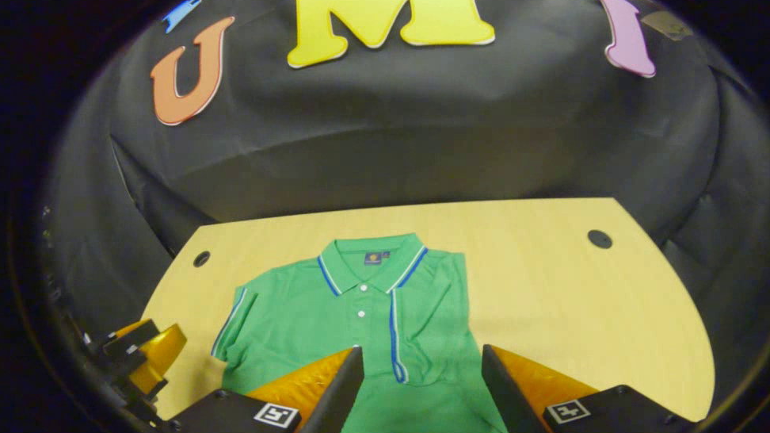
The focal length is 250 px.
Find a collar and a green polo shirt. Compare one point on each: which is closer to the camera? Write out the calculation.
Collar: at (406, 248), depth ≈ 41.4 cm
Green polo shirt: at (375, 296), depth ≈ 34.7 cm
Comparison: 34.7 < 41.4
Closer to the camera: green polo shirt
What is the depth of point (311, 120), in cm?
37.5
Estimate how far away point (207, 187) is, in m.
0.447
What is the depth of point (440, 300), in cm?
33.0
